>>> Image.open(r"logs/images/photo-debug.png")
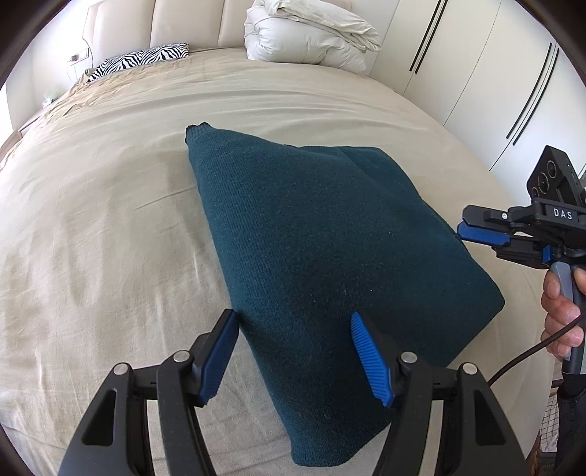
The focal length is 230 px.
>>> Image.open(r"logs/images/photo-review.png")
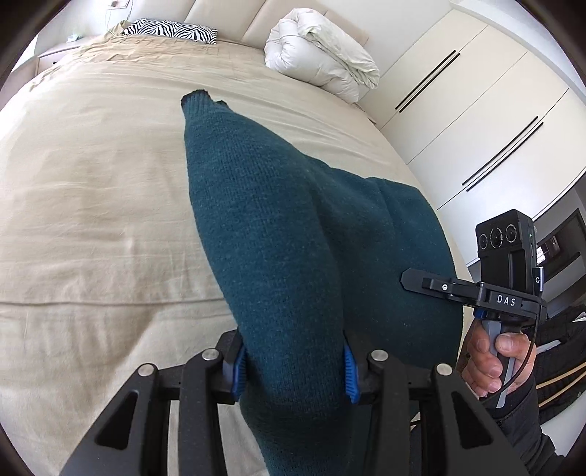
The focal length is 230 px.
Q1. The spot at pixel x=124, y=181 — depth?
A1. 203 mm from the camera.

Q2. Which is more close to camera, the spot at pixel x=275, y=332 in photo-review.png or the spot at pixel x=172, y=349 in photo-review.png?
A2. The spot at pixel x=275, y=332 in photo-review.png is the nearer one.

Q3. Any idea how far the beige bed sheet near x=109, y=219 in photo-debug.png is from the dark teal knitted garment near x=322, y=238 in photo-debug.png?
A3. They're about 196 mm apart.

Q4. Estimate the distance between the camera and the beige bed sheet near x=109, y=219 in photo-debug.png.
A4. About 160 mm from the camera.

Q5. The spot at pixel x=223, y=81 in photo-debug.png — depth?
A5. Close to 430 mm.

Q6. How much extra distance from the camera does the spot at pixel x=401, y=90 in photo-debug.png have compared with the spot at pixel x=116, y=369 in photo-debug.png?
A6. Roughly 1301 mm.

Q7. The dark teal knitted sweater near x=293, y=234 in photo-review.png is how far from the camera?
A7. 96 mm or so.

